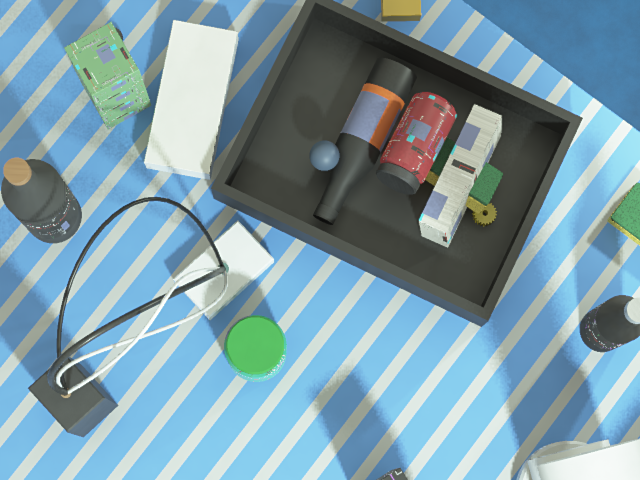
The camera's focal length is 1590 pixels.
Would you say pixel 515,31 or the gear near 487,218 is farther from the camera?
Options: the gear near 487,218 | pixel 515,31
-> pixel 515,31
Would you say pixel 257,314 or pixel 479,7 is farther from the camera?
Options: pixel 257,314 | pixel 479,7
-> pixel 479,7
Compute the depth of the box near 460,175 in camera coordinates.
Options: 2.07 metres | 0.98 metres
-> 2.07 metres
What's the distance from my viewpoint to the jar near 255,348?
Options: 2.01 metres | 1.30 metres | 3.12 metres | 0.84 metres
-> 2.01 metres
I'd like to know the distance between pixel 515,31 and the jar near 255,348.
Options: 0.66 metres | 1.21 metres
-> 1.21 metres
